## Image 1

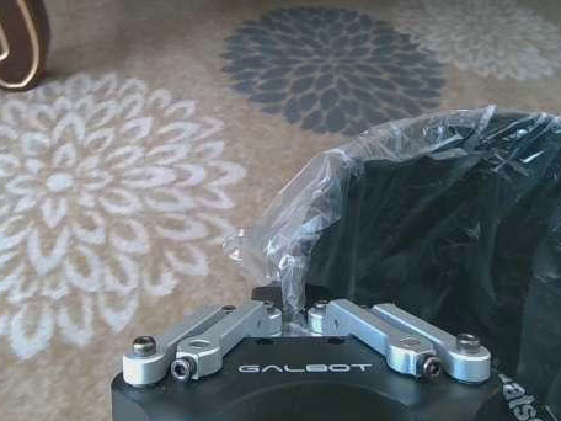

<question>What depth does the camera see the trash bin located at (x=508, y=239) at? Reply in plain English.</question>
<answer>The camera's distance to the trash bin located at (x=508, y=239) comes out to 237 mm.</answer>
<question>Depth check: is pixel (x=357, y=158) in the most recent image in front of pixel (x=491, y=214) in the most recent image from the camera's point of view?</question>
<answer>yes</answer>
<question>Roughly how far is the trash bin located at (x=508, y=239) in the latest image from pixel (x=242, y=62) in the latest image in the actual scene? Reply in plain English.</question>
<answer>Going straight from the trash bin located at (x=508, y=239) in the latest image to pixel (x=242, y=62) in the latest image covers 631 mm.</answer>
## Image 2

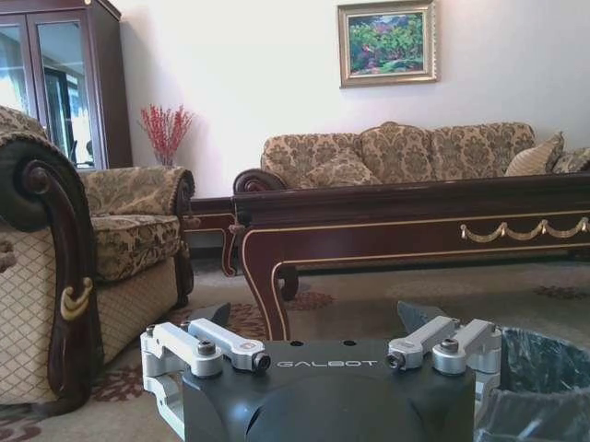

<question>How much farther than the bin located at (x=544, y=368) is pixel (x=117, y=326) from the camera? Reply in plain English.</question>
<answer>Seen from the camera, pixel (x=117, y=326) lies further off than the bin located at (x=544, y=368) by about 568 mm.</answer>
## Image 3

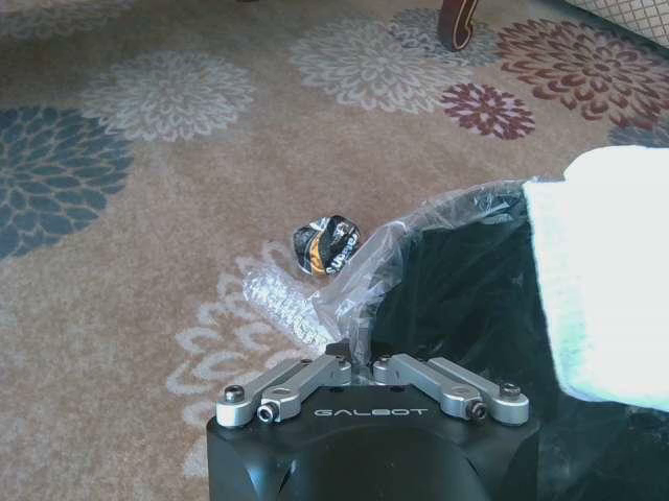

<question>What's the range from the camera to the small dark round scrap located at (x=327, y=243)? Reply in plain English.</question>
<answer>The small dark round scrap located at (x=327, y=243) is at a depth of 589 mm.</answer>
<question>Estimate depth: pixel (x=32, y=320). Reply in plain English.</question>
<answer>The estimated depth of pixel (x=32, y=320) from the camera is 517 mm.</answer>
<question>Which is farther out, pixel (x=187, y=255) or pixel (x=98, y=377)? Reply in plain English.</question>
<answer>Between pixel (x=187, y=255) and pixel (x=98, y=377), the object deeper in the scene is pixel (x=187, y=255).</answer>
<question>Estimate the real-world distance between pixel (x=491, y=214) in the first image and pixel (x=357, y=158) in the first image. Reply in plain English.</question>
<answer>Taking depth into account, pixel (x=491, y=214) in the first image and pixel (x=357, y=158) in the first image are 83 mm apart.</answer>
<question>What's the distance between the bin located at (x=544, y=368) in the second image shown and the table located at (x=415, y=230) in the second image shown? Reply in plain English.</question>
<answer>Measured point to point, the bin located at (x=544, y=368) in the second image shown and the table located at (x=415, y=230) in the second image shown are 504 mm apart.</answer>
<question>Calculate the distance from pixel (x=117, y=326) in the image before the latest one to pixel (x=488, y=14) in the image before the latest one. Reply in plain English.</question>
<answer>The distance separating pixel (x=117, y=326) in the image before the latest one and pixel (x=488, y=14) in the image before the latest one is roughly 3417 mm.</answer>
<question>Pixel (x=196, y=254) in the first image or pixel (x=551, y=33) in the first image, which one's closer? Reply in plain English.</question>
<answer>Of pixel (x=551, y=33) in the first image and pixel (x=196, y=254) in the first image, the one in front from the camera's view is pixel (x=196, y=254) in the first image.</answer>
